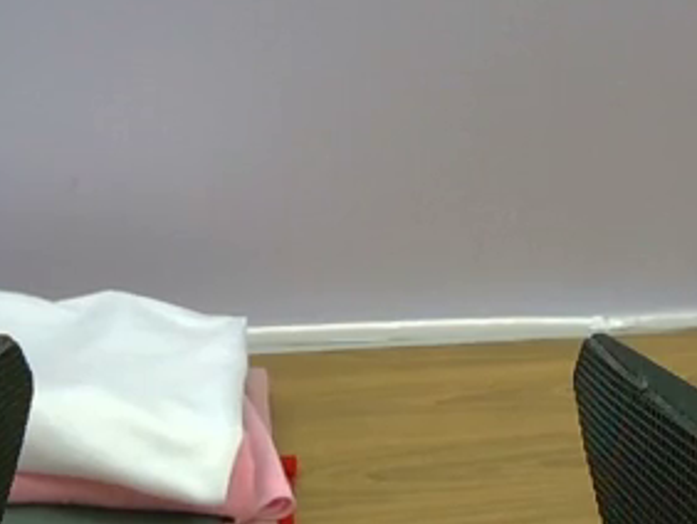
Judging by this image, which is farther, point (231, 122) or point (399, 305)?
point (399, 305)

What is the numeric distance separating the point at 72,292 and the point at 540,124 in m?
0.372

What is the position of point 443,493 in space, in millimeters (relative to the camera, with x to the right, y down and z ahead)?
(60, 145, 611)

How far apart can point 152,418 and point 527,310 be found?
39.7 centimetres

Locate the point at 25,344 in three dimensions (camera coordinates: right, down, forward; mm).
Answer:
(-180, 46, 538)

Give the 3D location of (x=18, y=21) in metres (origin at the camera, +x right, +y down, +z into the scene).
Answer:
(-0.217, -0.158, 0.627)

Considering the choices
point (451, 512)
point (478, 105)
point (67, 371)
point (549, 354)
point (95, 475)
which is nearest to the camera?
point (95, 475)

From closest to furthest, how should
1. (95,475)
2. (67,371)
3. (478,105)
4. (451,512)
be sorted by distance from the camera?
(95,475), (67,371), (451,512), (478,105)

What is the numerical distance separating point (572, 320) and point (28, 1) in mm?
478

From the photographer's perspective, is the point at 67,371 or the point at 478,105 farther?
the point at 478,105

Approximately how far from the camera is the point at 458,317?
78.3 cm

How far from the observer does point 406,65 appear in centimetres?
67.5

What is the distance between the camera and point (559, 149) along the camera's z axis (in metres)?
0.723

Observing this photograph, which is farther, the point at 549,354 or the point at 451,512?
the point at 549,354

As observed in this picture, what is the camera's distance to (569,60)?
688mm

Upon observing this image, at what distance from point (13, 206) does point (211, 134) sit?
0.153 m

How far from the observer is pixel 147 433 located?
18.65 inches

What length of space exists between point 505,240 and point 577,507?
22.9 centimetres

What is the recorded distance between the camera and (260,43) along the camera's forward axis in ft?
2.147

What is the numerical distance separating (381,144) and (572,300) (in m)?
0.217

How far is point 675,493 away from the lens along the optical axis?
4.26 inches

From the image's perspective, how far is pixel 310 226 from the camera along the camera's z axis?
73.0 cm

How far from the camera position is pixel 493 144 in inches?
28.15
